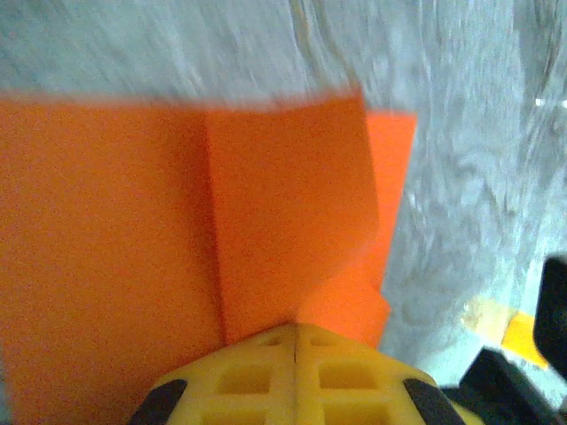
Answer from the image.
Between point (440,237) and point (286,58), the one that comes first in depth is point (286,58).
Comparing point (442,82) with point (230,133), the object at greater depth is point (442,82).
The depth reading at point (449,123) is 5 inches.
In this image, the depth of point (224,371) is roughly 3 inches.
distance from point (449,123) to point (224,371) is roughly 4 inches
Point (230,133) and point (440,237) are 5 inches apart.
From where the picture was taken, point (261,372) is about 3 inches away.
